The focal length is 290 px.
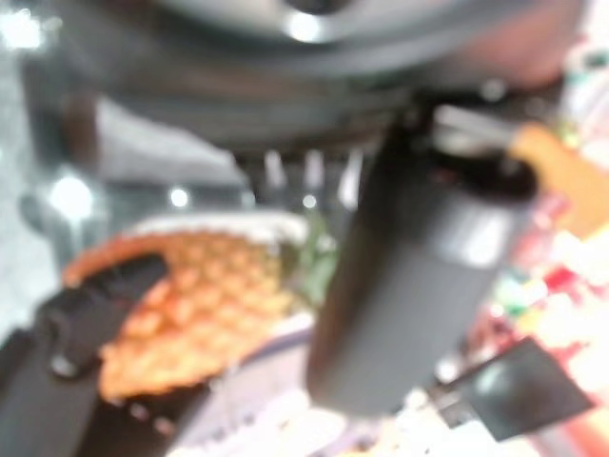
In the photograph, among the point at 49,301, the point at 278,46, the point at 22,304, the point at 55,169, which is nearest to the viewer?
the point at 278,46

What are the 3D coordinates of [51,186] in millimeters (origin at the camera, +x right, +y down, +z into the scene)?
(-152, -31, 164)

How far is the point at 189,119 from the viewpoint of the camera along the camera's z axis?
6.5cm

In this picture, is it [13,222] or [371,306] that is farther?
[13,222]

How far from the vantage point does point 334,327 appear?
2.90 inches

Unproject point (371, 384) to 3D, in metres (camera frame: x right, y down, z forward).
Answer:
(0.014, 0.038, 0.076)

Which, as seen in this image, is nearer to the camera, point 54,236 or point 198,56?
point 198,56

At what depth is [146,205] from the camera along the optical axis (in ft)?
0.677

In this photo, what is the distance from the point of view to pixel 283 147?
7.8 cm

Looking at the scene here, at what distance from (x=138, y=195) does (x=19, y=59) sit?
9.3 cm

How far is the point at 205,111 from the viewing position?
6.1 cm

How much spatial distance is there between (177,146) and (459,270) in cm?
18.5

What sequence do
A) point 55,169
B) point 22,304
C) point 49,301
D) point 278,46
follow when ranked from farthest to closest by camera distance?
point 22,304 → point 55,169 → point 49,301 → point 278,46

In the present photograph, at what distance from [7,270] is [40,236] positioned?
1.42 inches

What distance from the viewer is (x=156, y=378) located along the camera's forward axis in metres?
0.151

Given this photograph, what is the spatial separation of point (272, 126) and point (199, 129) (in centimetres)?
1.8

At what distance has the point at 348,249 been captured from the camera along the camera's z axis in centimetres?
6.5

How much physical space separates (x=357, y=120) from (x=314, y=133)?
0.48 inches

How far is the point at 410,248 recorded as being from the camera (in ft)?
0.175

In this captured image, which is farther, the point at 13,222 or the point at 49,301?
the point at 13,222

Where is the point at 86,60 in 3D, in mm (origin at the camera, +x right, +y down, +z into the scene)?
(-41, -32, 51)

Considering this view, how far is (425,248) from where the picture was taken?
5.3 centimetres

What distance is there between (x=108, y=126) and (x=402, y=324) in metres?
0.179
